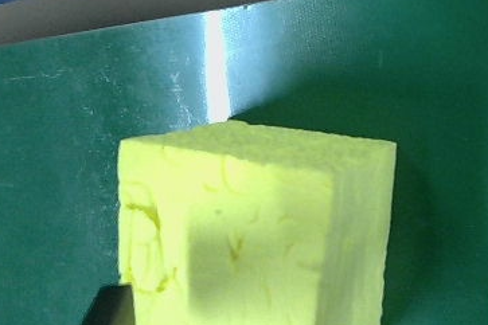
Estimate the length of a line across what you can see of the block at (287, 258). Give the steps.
Actual span ≈ 7.6 cm
Endpoints: (118, 258), (385, 258)
Span in pixels = 385 - 118 = 267 px
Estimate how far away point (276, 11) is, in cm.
20.2
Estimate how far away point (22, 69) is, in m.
0.25
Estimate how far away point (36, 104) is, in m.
0.24
